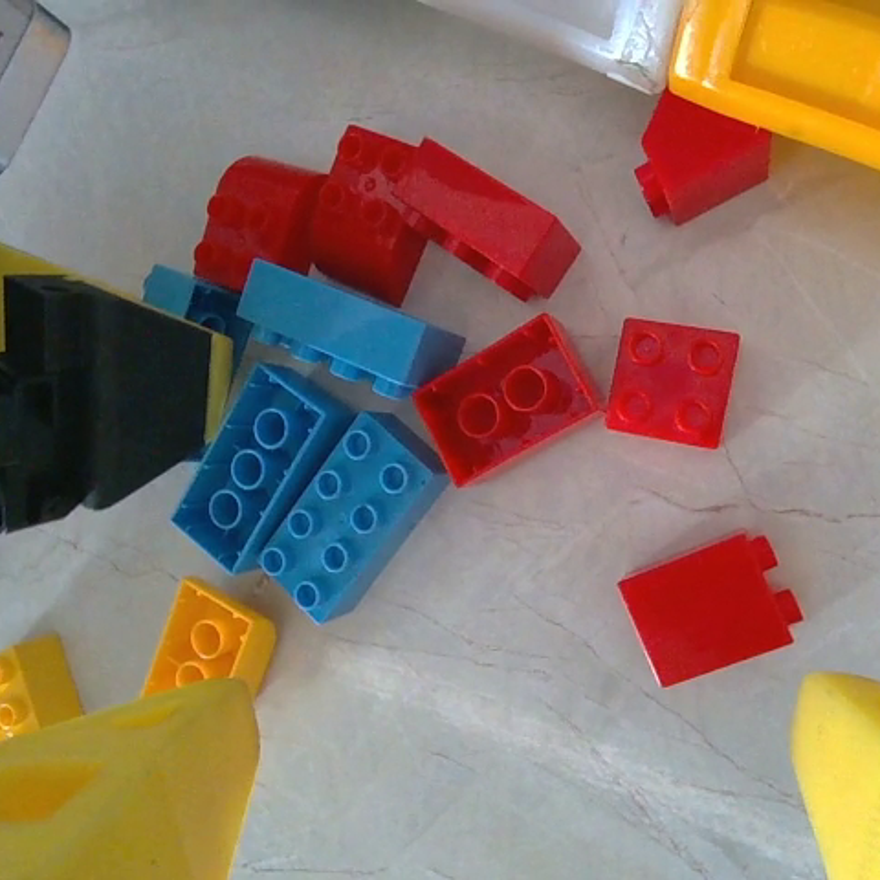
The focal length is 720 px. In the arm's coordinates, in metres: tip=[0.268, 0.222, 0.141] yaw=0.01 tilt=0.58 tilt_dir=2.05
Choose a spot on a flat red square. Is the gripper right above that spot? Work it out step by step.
Flat red square: at (706, 605)
Where the gripper would land: (636, 586)
Offset right in the image ≈ 0.019 m
Offset up in the image ≈ -0.005 m
Image right, in the arm's axes = (cos(yaw), sin(yaw)) = (cos(0.01), sin(0.01)) = (1.000, 0.010)
Image up, in the arm's axes = (-sin(yaw), cos(yaw)) = (-0.010, 1.000)
Move = offset right * image right + offset up * image up = 0.019 * (1.000, 0.010) + (-0.005) * (-0.010, 1.000) = (0.019, -0.005) m
New position = tip + move = (0.268, 0.222) + (0.019, -0.005) = (0.287, 0.217) m
Length of the move = sqrt(0.019^2 + (-0.005)^2) = 0.01965 m
Lined up (within 0.02 m)? 0.01965 < 0.02, so yes
